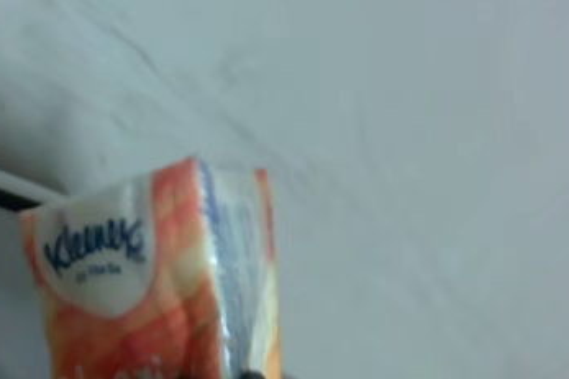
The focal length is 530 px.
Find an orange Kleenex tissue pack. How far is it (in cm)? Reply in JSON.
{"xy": [151, 251], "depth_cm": 9.3}
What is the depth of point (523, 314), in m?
0.34
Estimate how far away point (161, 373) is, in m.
0.10
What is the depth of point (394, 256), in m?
0.31
